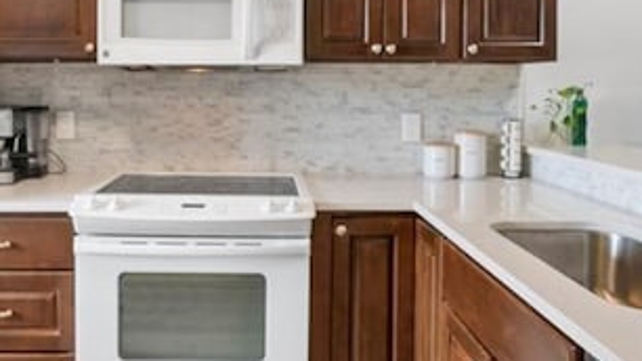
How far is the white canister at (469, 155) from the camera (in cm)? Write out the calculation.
Edge pixels: (471, 131), (471, 179)
Physical size ≈ 19.5 cm
Size in pixels = 179 − 131 = 48 px
Focal length ≈ 660 px
Distance from the camera = focal length × physical size ÷ size in pixels = 660 × 19.5 ÷ 48 = 268.1 cm
